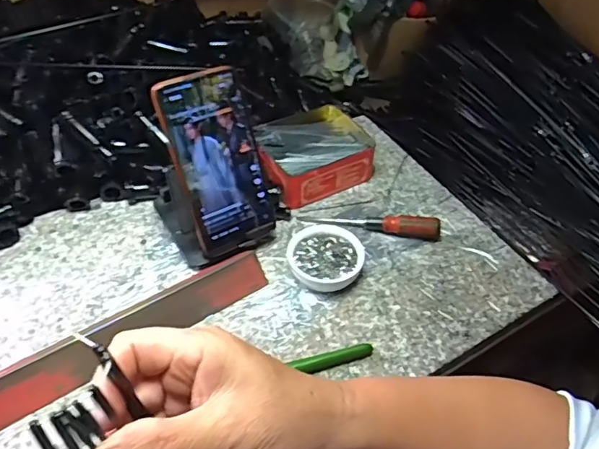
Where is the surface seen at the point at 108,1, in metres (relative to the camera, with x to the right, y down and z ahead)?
(-0.239, -0.282, 0.697)

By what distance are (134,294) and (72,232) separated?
110 mm

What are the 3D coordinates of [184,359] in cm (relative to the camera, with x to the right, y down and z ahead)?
(-5.3, 6.4, 25.5)

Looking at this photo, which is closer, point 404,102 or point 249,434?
point 249,434

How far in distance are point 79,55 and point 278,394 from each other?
0.517 m

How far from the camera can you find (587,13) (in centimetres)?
78.8

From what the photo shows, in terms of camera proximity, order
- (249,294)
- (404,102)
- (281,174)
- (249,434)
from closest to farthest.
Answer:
(249,434) → (249,294) → (281,174) → (404,102)

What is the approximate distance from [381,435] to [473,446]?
0.204ft

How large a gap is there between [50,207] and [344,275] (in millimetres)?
320

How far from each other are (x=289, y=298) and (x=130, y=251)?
0.170 meters

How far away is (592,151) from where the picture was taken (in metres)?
0.594

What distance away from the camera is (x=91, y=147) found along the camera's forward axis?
0.564 m

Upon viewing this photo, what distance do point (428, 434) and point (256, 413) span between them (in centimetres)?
10.5

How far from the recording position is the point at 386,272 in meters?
0.539

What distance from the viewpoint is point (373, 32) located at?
2.522 ft

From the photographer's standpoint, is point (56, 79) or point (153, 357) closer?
point (153, 357)

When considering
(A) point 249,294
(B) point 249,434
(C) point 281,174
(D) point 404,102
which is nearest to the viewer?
(B) point 249,434

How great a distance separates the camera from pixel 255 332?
0.486 metres

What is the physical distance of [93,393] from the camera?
0.219 meters

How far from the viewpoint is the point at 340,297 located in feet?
1.687

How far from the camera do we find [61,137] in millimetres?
567

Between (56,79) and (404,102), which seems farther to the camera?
(404,102)

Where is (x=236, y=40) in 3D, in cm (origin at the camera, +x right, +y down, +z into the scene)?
(-8.8, -26.4, 77.0)
